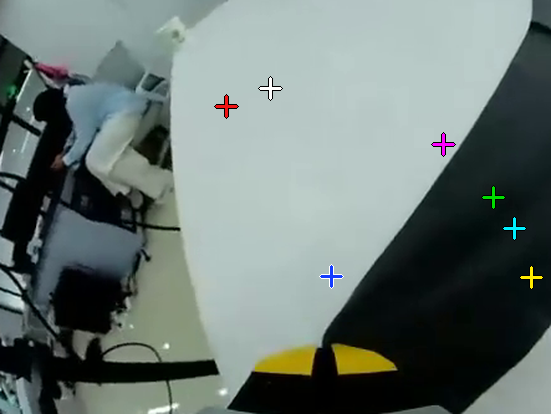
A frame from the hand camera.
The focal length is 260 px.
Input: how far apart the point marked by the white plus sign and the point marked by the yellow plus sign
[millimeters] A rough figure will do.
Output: 254 mm
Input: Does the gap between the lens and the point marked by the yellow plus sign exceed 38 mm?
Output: Yes
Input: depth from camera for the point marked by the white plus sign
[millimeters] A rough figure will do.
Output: 241 mm
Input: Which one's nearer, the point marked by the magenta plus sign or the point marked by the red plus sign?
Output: The point marked by the magenta plus sign
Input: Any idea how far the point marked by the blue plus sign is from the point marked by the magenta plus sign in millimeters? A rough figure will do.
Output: 101 mm
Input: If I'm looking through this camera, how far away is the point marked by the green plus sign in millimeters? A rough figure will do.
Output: 100 mm
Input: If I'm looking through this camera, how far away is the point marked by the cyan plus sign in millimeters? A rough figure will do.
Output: 89 mm
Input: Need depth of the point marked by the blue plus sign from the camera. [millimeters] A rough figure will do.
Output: 139 mm
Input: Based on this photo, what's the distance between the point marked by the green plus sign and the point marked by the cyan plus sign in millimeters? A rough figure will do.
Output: 20 mm
